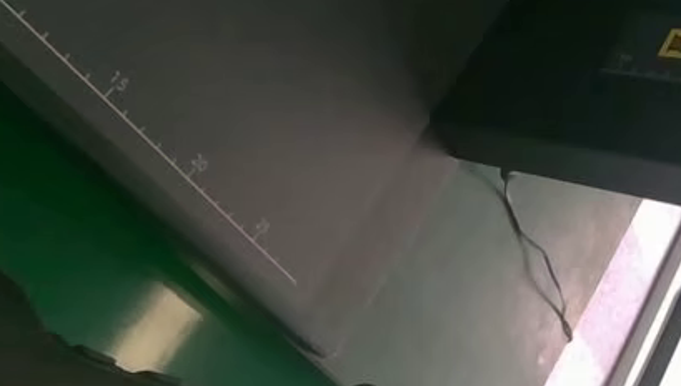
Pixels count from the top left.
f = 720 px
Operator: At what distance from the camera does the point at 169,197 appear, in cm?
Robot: Its depth is about 33.4 cm.
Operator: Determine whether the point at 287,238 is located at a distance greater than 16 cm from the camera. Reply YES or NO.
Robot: YES
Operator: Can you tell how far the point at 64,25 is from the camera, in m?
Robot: It's 0.294 m away.
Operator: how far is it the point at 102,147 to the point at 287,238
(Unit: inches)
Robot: About 4.0 in.
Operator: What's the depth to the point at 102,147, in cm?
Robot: The camera is 31.6 cm from the point at 102,147.
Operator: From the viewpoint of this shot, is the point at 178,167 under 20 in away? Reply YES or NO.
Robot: YES
